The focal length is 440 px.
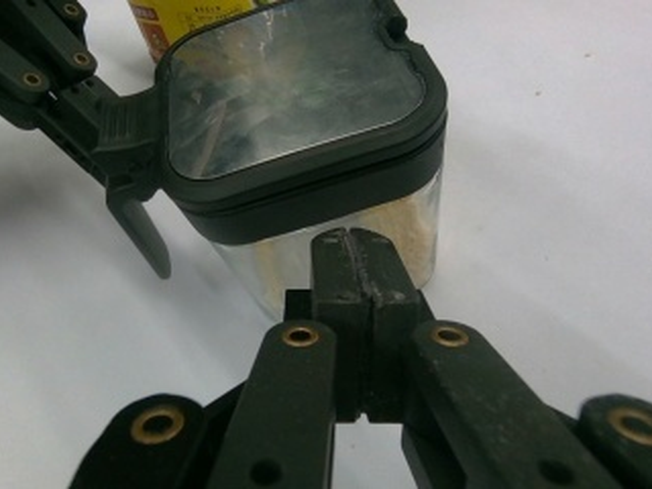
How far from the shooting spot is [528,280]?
0.551 feet

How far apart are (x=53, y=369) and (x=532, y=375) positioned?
0.19m

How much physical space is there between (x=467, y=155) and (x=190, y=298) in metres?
0.14

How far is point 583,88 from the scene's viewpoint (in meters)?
0.21

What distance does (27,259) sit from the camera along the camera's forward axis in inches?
8.62

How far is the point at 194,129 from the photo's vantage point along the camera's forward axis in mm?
119

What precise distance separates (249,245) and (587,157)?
15.4cm

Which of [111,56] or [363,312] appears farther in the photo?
[111,56]

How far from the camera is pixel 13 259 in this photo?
22.1 cm

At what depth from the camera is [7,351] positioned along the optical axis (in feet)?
0.63

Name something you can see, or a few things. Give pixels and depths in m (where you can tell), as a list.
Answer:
- clear wall [416,216]
- black lid [290,92]: 0.120 m

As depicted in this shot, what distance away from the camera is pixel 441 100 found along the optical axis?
4.33 inches

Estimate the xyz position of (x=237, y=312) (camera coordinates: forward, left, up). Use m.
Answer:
(0.183, 0.037, -0.028)

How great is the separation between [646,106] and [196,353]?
0.732ft

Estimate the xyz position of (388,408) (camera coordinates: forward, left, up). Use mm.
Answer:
(77, -11, -28)

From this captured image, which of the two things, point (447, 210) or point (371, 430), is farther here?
point (447, 210)

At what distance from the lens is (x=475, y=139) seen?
0.21 m

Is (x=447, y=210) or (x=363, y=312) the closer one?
(x=363, y=312)
